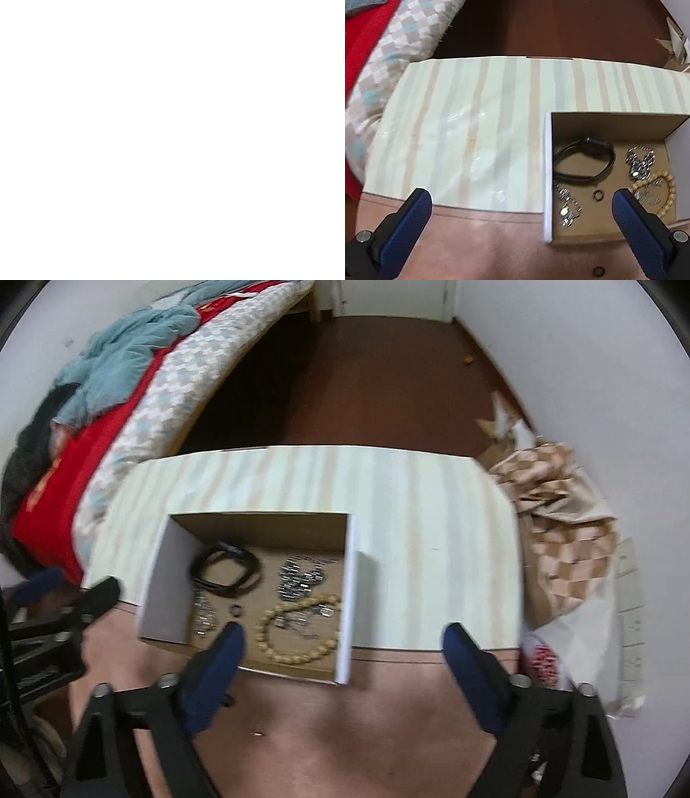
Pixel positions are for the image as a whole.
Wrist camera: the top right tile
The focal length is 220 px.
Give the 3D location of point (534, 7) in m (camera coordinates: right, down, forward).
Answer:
(0.092, -0.739, 1.064)

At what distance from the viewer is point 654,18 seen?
3.359 feet

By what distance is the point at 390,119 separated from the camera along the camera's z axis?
293 mm

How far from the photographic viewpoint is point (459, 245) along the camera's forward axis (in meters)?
0.223

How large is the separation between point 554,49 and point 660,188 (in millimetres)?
832

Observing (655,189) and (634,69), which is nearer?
(655,189)

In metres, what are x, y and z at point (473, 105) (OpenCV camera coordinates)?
(-0.061, -0.046, 0.294)

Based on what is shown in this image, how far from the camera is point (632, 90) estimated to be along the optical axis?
0.290m

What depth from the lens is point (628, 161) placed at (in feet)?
0.807

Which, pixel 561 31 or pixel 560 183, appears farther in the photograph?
pixel 561 31

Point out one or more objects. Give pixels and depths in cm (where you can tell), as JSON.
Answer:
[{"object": "silver chain", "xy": [640, 160]}, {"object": "open cardboard box", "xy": [689, 165], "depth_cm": 19.8}, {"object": "beige bead bracelet", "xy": [667, 192]}, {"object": "black band", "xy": [581, 162]}, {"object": "bed", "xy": [376, 1], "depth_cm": 35.9}, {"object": "small ring", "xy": [598, 195]}]

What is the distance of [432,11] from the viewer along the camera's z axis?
0.403m

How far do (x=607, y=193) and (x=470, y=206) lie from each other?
0.522ft

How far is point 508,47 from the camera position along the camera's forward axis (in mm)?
936

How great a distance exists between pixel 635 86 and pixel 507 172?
229 millimetres

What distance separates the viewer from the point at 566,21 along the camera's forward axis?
3.277 feet

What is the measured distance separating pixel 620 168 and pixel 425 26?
1.454 feet
